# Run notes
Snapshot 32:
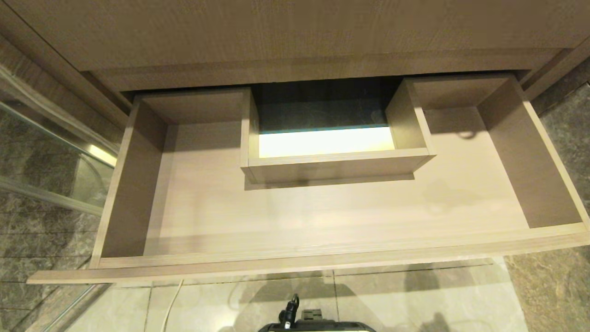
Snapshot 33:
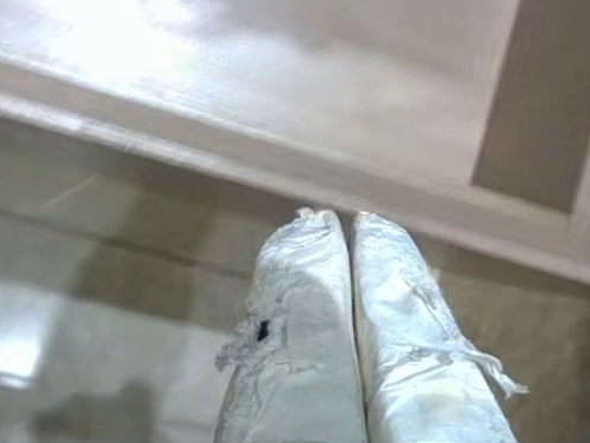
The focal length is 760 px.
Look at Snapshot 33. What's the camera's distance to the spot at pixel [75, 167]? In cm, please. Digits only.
68.6

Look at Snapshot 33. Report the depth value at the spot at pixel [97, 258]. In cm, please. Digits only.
68.7

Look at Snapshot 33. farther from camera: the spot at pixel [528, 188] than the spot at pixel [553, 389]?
no

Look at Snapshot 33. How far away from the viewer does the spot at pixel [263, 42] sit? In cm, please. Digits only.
47.1

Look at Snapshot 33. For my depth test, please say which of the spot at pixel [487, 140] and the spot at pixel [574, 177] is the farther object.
spot at pixel [487, 140]

